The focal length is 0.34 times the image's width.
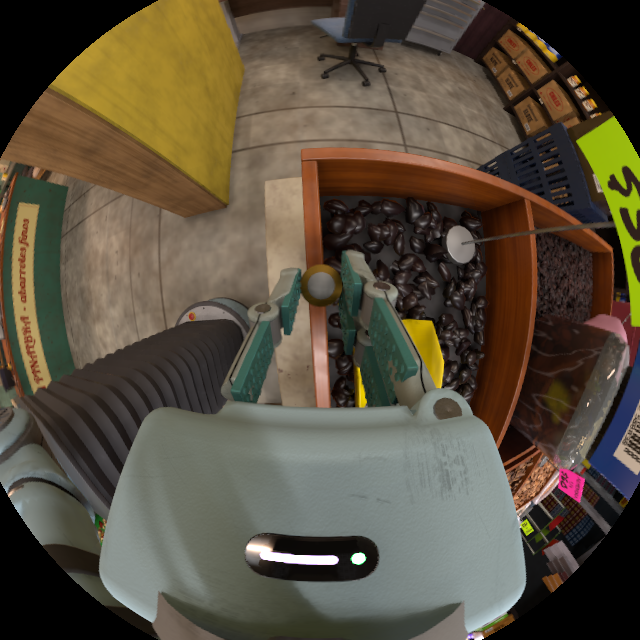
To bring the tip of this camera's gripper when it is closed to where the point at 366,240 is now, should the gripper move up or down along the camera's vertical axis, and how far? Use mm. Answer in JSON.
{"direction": "up", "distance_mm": 83}

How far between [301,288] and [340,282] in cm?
2.6

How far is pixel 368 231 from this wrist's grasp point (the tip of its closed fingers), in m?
0.15

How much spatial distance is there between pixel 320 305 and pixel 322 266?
26mm

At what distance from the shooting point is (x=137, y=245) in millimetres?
1089

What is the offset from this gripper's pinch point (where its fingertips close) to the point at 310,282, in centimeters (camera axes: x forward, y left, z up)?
(0.9, 0.7, 0.8)

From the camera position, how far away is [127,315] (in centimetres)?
118.3

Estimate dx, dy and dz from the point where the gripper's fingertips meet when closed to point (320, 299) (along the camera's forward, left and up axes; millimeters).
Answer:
(11, 0, -3)

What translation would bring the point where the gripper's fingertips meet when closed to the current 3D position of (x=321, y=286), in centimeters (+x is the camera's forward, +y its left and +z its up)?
(1.0, -0.1, 0.6)

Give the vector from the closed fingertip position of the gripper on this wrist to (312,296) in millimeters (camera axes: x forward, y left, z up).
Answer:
(11, 5, -1)

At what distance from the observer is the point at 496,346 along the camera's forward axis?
249 mm

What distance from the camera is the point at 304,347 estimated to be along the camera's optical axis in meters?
0.48

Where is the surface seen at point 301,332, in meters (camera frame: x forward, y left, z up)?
(0.476, 0.041, -0.028)

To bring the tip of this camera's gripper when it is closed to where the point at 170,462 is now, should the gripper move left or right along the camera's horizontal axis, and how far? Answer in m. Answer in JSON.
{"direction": "left", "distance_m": 0.028}

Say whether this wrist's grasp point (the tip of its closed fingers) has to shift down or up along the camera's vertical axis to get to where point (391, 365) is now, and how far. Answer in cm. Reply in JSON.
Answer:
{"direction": "down", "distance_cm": 3.0}

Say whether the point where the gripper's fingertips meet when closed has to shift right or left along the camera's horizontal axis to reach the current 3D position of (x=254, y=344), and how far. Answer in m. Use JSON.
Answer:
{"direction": "left", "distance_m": 0.025}

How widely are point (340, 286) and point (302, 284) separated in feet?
0.08

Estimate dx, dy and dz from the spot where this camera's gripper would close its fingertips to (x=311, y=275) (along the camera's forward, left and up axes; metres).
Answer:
(0.009, 0.006, 0.013)

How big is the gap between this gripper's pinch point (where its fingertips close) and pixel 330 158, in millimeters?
125

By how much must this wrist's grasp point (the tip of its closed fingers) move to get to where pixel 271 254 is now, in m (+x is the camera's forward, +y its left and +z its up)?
(0.314, 0.105, 0.125)
